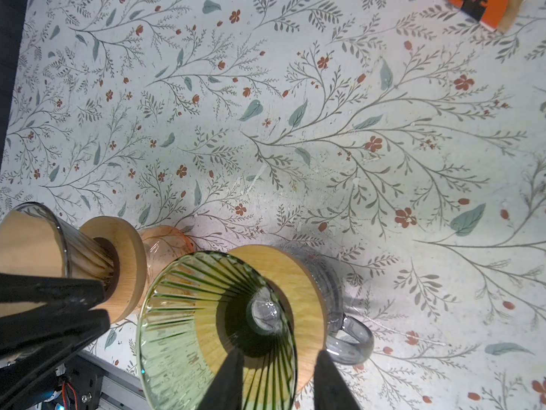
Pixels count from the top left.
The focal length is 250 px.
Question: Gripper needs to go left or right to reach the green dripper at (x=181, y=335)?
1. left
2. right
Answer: 1

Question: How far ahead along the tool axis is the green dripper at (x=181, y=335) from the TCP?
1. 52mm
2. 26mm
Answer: 1

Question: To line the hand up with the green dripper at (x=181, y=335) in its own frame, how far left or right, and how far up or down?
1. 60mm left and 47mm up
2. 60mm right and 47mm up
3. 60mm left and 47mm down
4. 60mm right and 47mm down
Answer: 3

